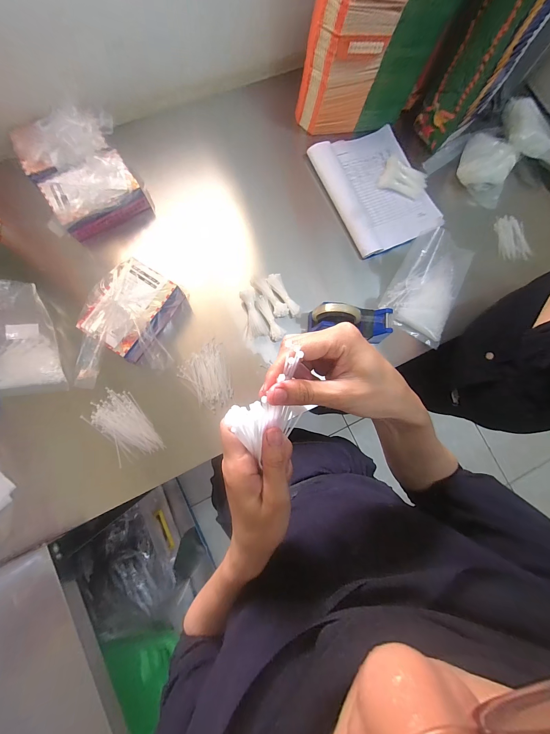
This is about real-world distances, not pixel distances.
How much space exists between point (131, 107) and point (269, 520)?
988 mm

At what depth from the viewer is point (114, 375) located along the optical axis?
2.922 ft

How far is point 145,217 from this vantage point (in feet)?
2.189

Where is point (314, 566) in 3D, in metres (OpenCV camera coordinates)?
(0.035, 0.174, 0.245)

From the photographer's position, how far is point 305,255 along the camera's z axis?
1.202 m

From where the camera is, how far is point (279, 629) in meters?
0.216

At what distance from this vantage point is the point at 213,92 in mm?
774

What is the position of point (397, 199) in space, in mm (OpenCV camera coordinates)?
(298, -405, 678)

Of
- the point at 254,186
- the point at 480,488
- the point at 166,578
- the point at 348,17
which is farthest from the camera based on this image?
the point at 254,186

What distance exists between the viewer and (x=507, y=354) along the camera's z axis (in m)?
0.546

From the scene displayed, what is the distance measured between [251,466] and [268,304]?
451mm

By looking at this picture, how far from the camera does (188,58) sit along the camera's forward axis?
69.9 centimetres

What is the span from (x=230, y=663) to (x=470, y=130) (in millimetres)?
1075

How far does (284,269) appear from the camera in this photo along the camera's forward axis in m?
1.250

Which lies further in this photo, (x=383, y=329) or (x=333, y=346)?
(x=383, y=329)

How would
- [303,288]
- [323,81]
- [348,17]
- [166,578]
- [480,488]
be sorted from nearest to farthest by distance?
1. [480,488]
2. [348,17]
3. [323,81]
4. [166,578]
5. [303,288]

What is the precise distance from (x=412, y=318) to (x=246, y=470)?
564mm

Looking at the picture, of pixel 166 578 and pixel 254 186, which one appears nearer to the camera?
pixel 166 578

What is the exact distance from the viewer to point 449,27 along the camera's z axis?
1.797ft

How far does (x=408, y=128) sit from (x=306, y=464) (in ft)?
2.954

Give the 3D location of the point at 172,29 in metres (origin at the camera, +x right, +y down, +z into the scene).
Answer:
(-0.236, -0.779, 0.647)

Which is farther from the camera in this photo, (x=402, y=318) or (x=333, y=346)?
(x=402, y=318)

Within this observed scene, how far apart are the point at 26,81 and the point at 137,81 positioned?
0.240 metres
